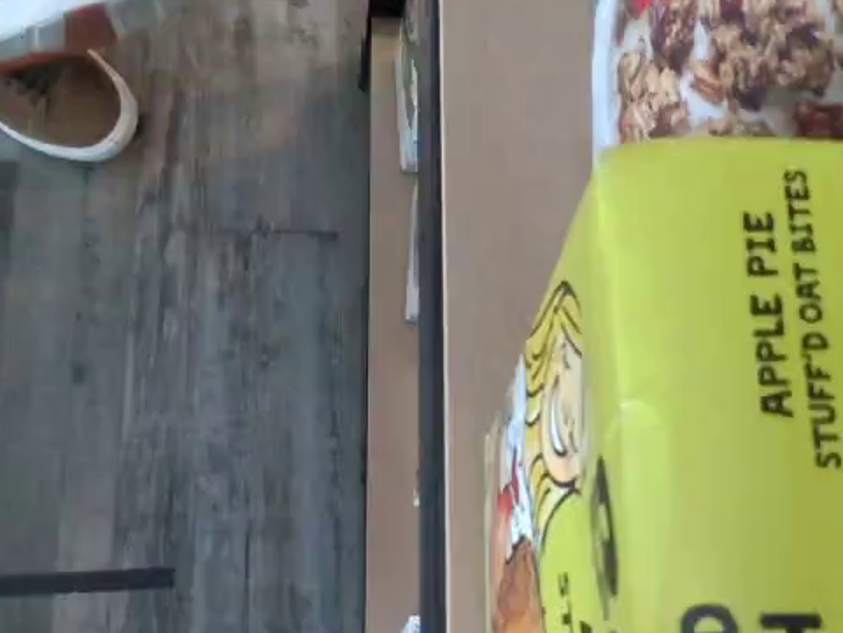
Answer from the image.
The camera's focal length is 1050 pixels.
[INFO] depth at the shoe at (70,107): 1024 mm
